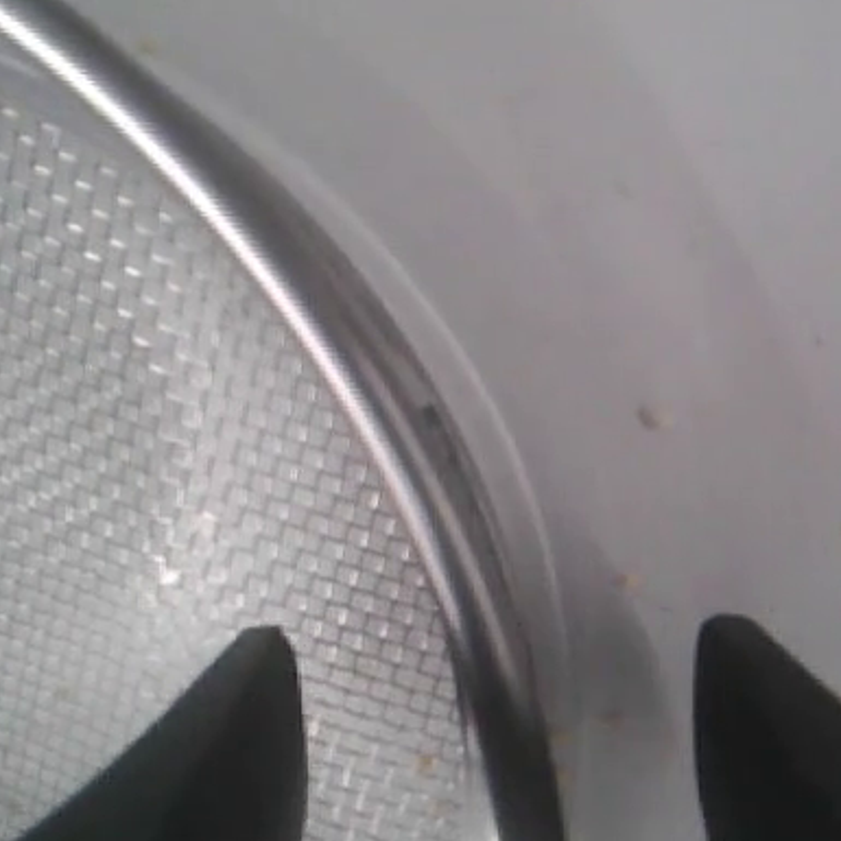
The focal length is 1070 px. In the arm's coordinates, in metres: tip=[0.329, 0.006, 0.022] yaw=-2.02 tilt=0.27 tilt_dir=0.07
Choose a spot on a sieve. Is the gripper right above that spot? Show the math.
Sieve: at (110, 427)
Going straight down, the gripper lands at: (482, 727)
Error right in the picture ≈ -0.051 m
Error up in the picture ≈ 0.033 m
Picture right, in the arm's axes = (cos(yaw), sin(yaw)) = (cos(-2.02), sin(-2.02)) = (-0.434, -0.901)
Picture up, in the arm's axes = (-sin(yaw), cos(yaw)) = (0.901, -0.434)
Move = error right × picture right + error up × picture up = -0.051 × (-0.434, -0.901) + 0.033 × (0.901, -0.434) = (0.052, 0.032) m
Goal = tip + move = (0.329, 0.006) + (0.052, 0.032) = (0.381, 0.038) m
Length of the move = √(0.052² + 0.032²) = 0.061 m
Lined up (within 0.02 m)? 0.061 ≥ 0.02, so no
